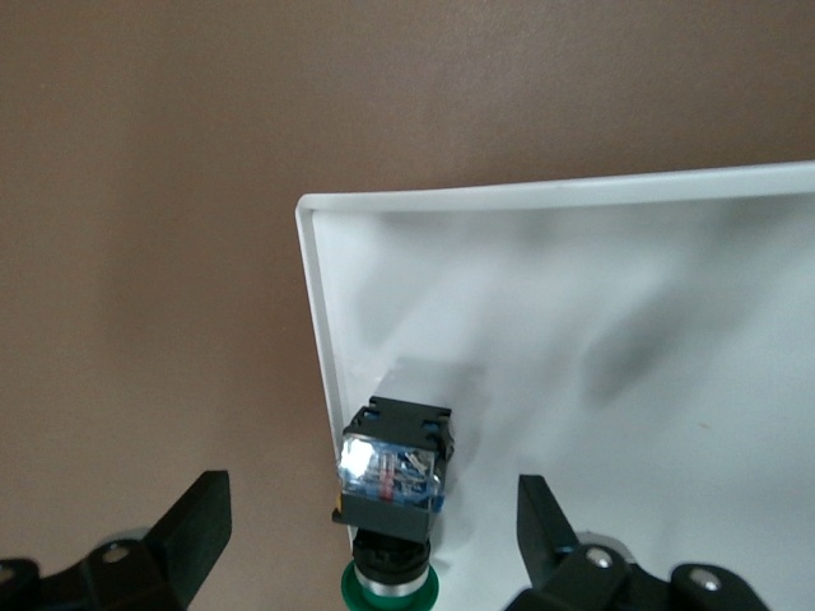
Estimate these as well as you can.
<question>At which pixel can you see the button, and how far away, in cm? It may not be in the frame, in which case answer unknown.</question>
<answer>[394, 477], 17.1 centimetres</answer>
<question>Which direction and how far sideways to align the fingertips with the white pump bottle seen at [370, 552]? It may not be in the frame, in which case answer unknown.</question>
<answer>unknown</answer>
